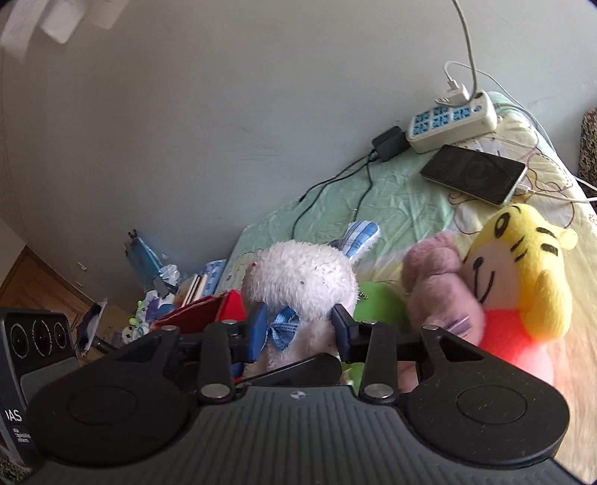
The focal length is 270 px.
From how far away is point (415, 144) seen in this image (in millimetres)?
421

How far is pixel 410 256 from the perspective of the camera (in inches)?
9.66

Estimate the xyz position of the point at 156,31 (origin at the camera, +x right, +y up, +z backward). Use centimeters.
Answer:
(-31.0, 45.7, -41.5)

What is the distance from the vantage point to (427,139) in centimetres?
39.9

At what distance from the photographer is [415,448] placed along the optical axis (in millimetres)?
38

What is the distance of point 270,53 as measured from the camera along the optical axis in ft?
1.452

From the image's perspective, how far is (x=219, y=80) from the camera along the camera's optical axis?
1.638 feet

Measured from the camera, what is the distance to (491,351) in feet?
0.426

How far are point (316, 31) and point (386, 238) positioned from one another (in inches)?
15.09

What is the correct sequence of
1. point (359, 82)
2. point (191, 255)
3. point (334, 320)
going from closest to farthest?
point (334, 320)
point (359, 82)
point (191, 255)

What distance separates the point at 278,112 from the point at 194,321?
0.434 m

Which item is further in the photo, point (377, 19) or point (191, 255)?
point (191, 255)

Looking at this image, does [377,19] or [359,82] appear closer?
[377,19]

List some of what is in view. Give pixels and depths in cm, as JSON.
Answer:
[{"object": "pink plush", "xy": [437, 284], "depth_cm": 17.5}, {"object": "blue bow", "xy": [284, 328], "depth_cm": 12.8}, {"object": "yellow tiger plush", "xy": [522, 269], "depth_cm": 12.9}, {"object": "green plush", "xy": [377, 302], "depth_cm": 23.9}, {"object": "phone", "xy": [474, 174], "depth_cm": 30.5}]

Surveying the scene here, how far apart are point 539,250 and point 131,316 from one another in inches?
63.93

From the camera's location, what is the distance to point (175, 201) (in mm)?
804

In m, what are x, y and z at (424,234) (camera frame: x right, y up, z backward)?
(0.158, 0.011, -0.330)

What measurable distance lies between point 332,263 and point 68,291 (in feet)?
9.702
